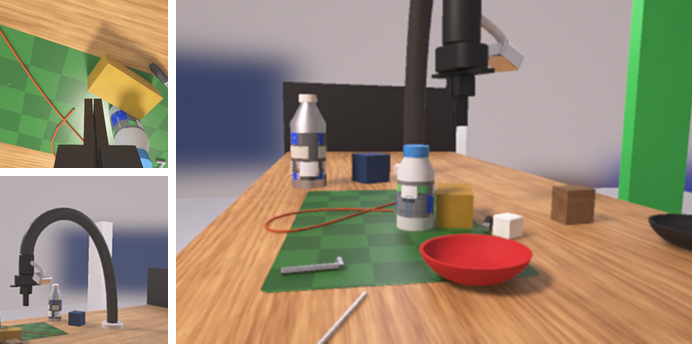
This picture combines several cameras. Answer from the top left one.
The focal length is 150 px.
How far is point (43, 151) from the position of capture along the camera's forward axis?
12.16 inches

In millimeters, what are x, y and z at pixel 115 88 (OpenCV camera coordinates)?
(40, 5, 191)

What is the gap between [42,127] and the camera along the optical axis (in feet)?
0.913

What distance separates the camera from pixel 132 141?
0.184m

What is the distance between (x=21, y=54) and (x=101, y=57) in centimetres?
11.3

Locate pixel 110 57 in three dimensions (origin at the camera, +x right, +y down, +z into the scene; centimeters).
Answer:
(3.6, -3.6, 20.7)

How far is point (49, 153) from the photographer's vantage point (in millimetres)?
312

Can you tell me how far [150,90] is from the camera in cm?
19.1

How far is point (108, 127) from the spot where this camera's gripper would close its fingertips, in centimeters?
18.1

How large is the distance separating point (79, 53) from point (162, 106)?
164 mm

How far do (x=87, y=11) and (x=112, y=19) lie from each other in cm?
3.3

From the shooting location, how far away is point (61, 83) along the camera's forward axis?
0.770 ft

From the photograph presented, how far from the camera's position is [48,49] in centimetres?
20.9

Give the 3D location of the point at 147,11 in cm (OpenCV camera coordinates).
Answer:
(7.8, -8.9, 18.6)

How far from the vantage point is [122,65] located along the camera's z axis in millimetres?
210

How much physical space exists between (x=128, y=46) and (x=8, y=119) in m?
0.237

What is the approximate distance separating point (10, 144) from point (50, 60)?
0.203 metres

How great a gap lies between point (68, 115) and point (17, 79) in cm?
10.2

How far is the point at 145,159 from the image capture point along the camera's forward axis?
167mm
